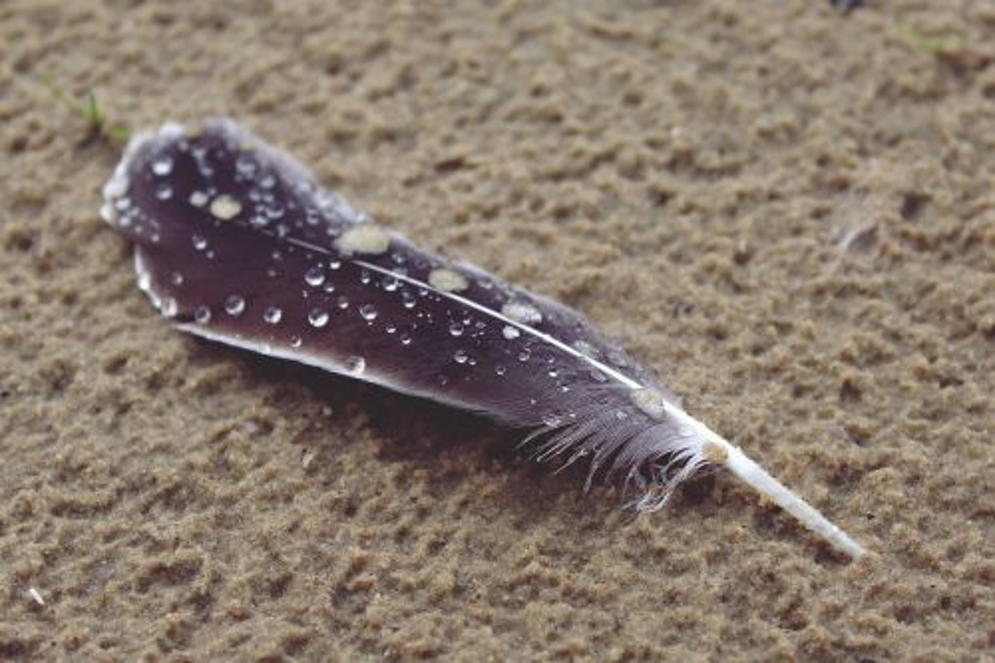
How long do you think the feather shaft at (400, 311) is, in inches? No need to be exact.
3 in
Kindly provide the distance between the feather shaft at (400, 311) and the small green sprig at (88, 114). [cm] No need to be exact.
5 cm
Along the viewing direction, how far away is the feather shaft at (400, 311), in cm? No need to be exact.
20 cm
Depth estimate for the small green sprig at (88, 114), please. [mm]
234 mm
